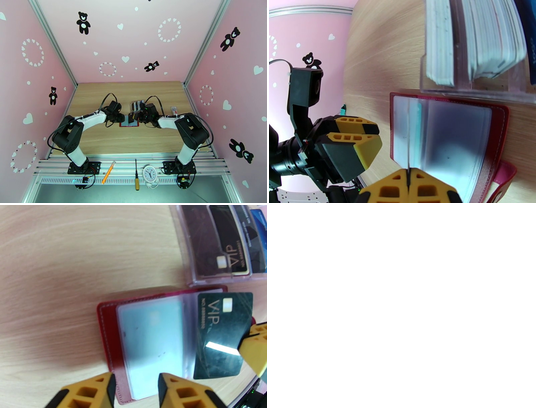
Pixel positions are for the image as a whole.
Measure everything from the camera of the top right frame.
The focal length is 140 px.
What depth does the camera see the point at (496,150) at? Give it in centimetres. ~8.2 centimetres
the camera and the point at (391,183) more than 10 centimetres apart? no
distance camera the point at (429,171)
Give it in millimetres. ~138 millimetres
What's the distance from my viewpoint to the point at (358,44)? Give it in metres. ~0.368 metres
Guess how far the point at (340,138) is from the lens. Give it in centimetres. ~13.9 centimetres
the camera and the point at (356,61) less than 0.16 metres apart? no
